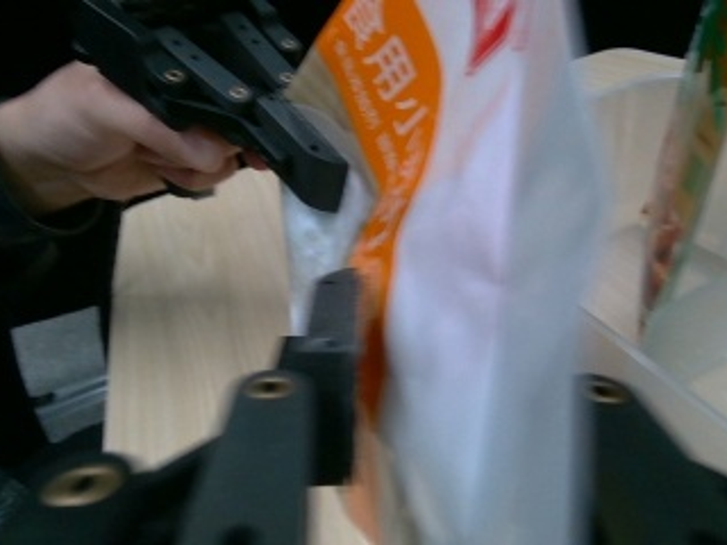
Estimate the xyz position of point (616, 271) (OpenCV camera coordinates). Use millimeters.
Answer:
(147, -1, 287)

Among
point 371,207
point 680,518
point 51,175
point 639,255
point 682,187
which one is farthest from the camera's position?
point 639,255

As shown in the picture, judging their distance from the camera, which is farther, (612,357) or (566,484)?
(612,357)

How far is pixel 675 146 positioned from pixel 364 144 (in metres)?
0.134

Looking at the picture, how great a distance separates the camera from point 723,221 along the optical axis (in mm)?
280

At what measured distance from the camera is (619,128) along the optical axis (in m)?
0.283

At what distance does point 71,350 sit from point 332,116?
4.585ft

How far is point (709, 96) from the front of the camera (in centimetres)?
16.1

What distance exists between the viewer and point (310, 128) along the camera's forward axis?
0.163 m

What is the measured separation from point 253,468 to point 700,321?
205mm

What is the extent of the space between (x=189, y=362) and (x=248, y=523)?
0.854 feet

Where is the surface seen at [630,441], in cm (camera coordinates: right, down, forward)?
(3.3, 2.1, 6.1)

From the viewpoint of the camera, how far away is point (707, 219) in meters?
0.287

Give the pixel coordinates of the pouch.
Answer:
[489,228]

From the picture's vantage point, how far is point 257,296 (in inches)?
13.04

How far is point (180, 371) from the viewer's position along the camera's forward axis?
0.286 metres

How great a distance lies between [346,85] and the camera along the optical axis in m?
0.144

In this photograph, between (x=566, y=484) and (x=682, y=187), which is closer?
(x=566, y=484)
